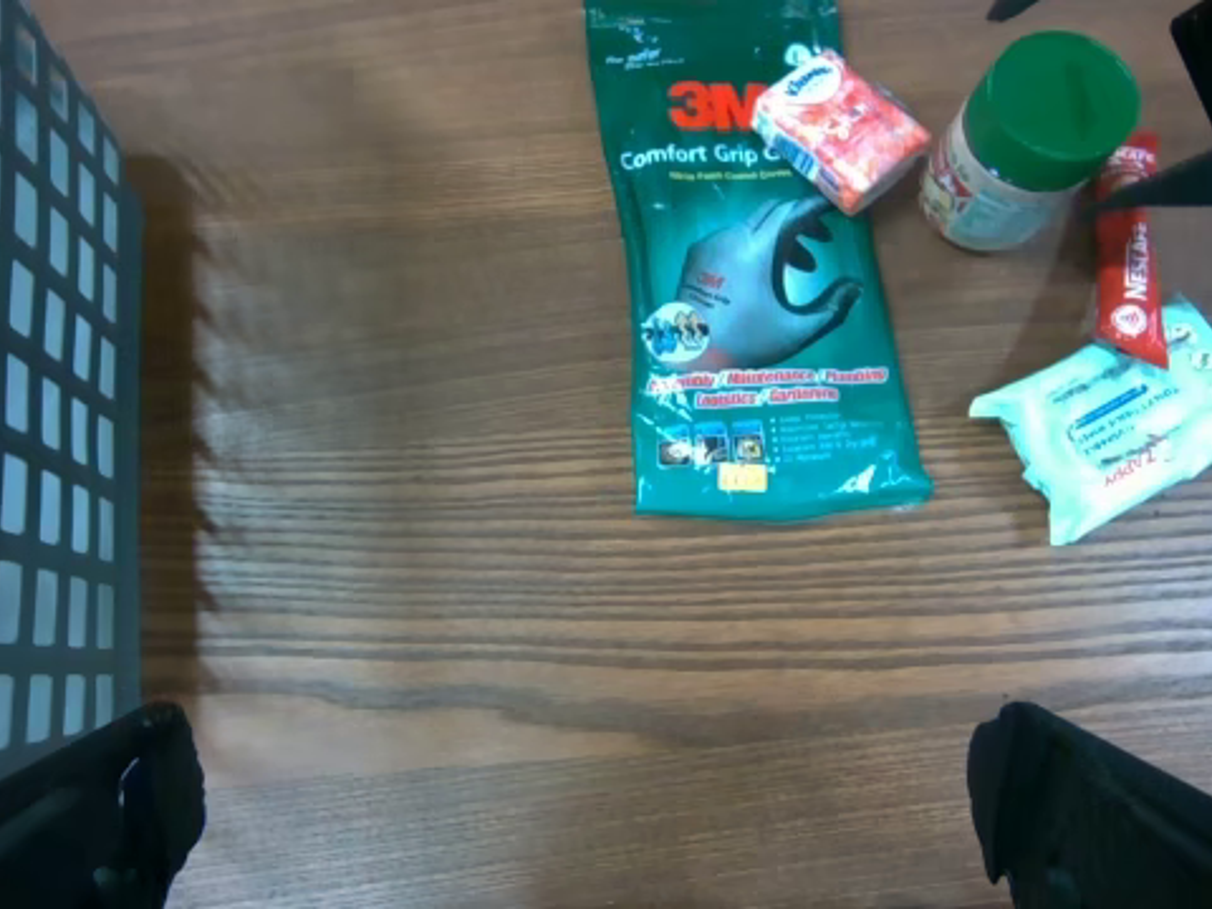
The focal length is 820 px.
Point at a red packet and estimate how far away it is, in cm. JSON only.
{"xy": [1127, 266], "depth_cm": 38.5}
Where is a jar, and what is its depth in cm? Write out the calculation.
Pixel: (1046, 117)
Endpoints: (972, 96), (1078, 186)
Size in pixels = sqrt((1078 - 972)**2 + (186 - 96)**2) = 139 px
Actual size ~ 6.1 cm
Depth = focal length * actual size / size in pixels = 820 * 6.1 / 139 = 36.0 cm
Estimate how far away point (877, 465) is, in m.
0.379
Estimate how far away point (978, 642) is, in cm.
37.6
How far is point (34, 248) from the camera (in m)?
0.303
